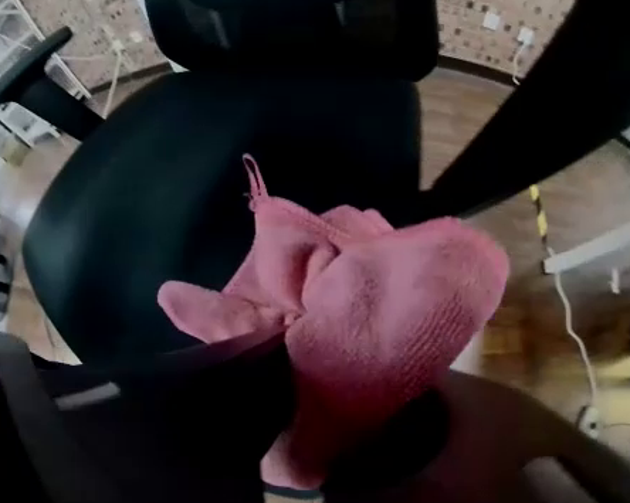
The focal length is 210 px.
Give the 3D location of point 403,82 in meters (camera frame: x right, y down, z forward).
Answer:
(0.122, -0.225, 0.223)

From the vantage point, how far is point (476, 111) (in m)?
0.777

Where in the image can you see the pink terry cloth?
(385,294)

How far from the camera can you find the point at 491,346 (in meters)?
0.519

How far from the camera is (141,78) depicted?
1166 mm

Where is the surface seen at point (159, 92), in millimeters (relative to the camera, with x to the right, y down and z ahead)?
(-259, -253, 245)

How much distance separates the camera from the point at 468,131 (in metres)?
0.741

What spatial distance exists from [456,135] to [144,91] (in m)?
1.061

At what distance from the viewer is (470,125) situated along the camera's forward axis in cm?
74.9

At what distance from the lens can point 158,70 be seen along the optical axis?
1.110 m

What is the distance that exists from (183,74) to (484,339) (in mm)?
973

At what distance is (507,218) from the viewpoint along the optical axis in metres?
0.624

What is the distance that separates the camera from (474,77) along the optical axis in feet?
2.835
